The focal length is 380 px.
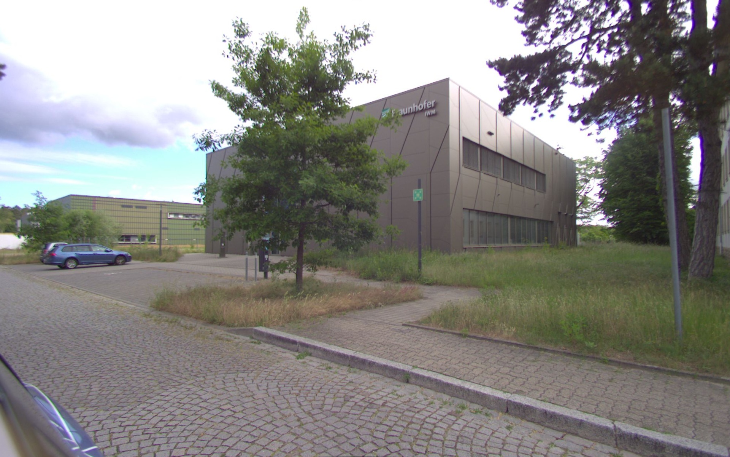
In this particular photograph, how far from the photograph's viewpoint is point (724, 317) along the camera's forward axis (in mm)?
4925

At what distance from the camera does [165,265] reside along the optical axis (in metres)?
26.3

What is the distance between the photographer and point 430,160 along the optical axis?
2130 centimetres

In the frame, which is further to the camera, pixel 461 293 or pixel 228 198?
pixel 461 293

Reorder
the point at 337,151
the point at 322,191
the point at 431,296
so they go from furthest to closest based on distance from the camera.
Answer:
the point at 431,296 → the point at 337,151 → the point at 322,191

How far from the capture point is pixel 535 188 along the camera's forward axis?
32270 mm

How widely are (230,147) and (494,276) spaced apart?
32.7 ft

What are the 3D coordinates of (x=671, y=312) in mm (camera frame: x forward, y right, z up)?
(5539, 4556, -1214)

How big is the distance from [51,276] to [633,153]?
51.8 m

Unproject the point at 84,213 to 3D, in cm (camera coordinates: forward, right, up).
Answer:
(6542, -4737, 238)

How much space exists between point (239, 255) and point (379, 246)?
2591cm

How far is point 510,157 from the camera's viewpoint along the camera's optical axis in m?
27.6

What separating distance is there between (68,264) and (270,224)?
21.1 meters

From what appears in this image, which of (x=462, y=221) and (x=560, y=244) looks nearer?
(x=462, y=221)

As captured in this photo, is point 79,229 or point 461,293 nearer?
point 461,293

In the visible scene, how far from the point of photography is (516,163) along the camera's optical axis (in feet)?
93.3

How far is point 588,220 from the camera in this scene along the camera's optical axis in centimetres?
7948

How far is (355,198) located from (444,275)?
5974 mm

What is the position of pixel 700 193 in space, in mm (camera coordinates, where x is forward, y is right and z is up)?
(10076, 9077, 866)

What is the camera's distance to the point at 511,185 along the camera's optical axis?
27491 mm

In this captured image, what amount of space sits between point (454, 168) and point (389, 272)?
369 inches

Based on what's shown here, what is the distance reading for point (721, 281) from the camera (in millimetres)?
9509

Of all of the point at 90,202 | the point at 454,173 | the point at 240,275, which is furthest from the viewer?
the point at 90,202
